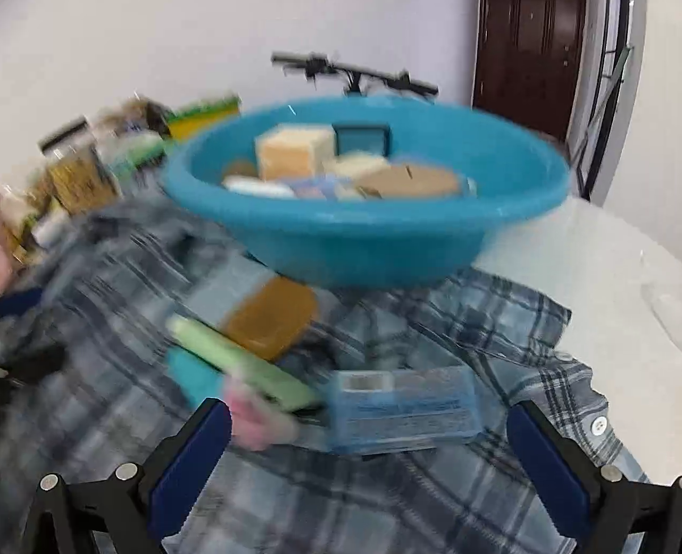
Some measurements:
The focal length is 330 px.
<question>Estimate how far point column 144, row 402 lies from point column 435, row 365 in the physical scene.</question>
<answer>around 19.2 centimeters</answer>
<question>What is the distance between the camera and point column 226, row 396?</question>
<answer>around 14.6 centimeters</answer>
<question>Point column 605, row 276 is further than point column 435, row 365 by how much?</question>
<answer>around 5.7 centimeters</answer>
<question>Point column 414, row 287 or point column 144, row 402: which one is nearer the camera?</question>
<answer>point column 144, row 402</answer>
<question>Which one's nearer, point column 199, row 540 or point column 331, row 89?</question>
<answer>point column 199, row 540</answer>
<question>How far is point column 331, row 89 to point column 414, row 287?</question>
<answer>around 137.7 centimeters</answer>
